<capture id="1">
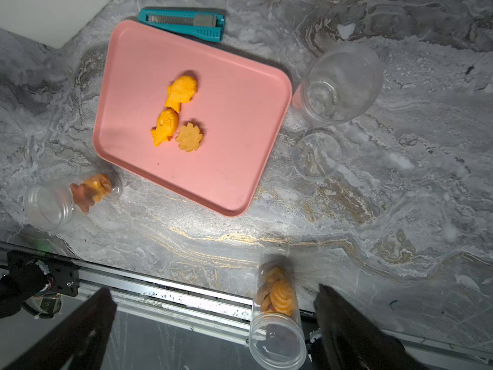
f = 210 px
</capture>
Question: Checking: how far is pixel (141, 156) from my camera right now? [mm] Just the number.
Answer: 351

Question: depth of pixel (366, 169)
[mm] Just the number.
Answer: 322

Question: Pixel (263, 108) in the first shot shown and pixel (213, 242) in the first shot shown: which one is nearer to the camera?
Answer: pixel (263, 108) in the first shot shown

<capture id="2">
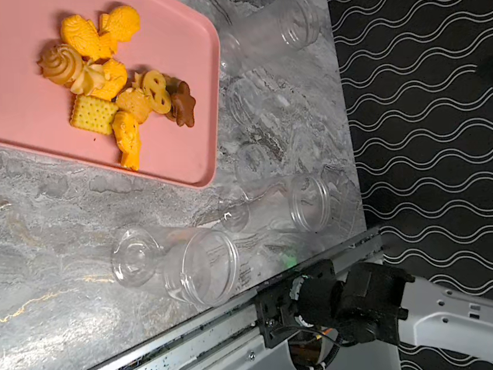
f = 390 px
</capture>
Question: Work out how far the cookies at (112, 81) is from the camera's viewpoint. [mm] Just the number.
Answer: 387

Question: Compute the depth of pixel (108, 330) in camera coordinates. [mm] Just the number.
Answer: 379

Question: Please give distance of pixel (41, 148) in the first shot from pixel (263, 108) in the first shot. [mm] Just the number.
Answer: 452

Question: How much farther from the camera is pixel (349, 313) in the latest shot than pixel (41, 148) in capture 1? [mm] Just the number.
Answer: 178

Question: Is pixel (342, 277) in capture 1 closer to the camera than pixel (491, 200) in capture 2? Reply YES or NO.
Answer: YES.

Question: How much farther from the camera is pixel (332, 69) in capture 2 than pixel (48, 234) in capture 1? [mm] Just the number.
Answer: 391

